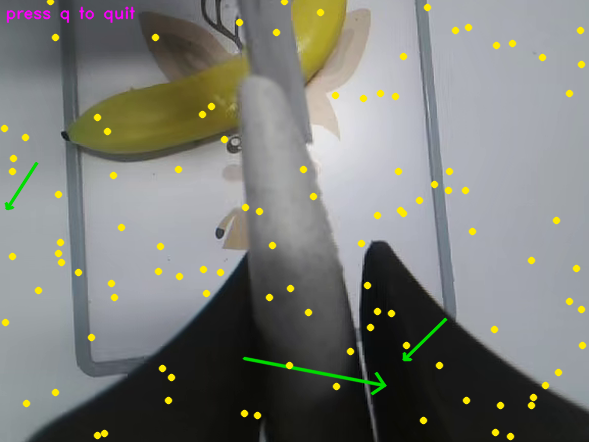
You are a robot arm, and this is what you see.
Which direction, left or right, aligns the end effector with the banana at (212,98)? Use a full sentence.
Relative to my fingers, the banana at (212,98) is on my left.
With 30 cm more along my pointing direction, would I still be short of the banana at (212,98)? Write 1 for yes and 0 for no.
0
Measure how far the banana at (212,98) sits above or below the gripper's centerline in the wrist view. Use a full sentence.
In the wrist camera image, the vertical offset of the banana at (212,98) from the gripper's pointing line is 0.2 cm up.
